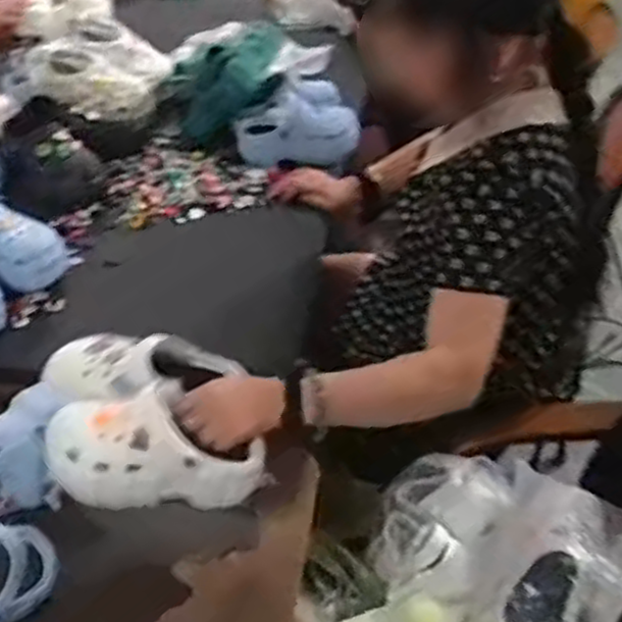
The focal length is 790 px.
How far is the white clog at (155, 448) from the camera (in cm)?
93.1
